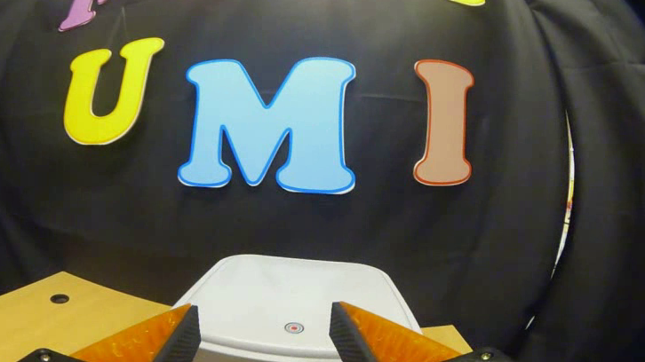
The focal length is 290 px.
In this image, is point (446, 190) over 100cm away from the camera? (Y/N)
N
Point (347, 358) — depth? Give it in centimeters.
about 10.7cm
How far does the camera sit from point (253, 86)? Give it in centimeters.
about 49.3cm
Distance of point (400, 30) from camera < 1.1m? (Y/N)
Y
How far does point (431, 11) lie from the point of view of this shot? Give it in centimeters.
about 51.6cm
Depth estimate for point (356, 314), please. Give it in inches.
about 5.2in
